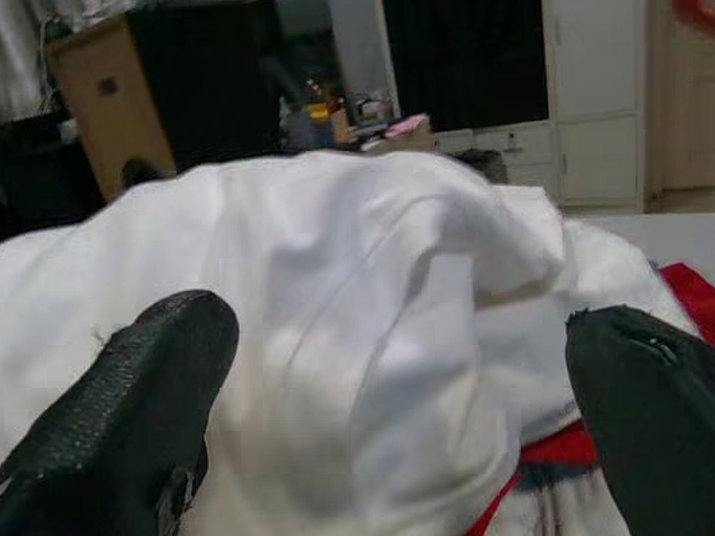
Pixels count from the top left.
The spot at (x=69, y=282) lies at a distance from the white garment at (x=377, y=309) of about 9 centimetres.
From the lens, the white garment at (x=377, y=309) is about 16 centimetres away.
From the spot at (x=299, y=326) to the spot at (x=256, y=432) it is 3 centimetres.
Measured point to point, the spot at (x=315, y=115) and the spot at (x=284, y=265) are 108 centimetres apart.
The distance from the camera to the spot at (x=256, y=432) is 13 centimetres.
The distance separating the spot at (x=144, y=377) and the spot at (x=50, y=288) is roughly 10 centimetres.
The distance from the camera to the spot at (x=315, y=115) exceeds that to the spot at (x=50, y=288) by 104 centimetres.
